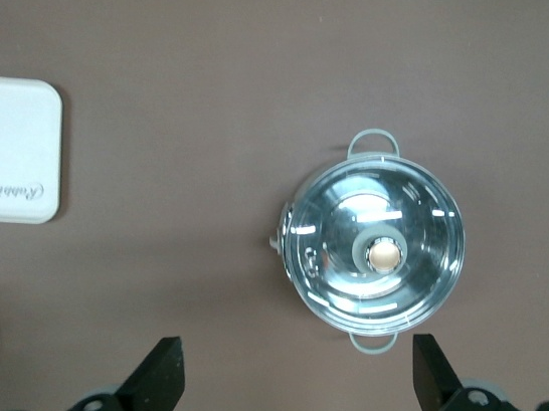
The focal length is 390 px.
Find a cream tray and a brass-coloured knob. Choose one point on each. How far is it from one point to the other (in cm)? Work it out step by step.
Cream tray: pixel (29, 150), depth ≈ 60.1 cm
Brass-coloured knob: pixel (384, 255), depth ≈ 46.2 cm
Offset in the image plane ≈ 55.0 cm
Depth offset = 60.1 - 46.2 = 13.9 cm
Total distance = √(offset in the image plane² + depth offset²) = √(55.0² + 13.9²) = 56.7 cm
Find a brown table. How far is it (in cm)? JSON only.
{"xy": [303, 69], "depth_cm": 62.0}
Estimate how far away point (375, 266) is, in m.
0.462
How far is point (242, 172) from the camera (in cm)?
62.6
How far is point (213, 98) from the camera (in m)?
0.615
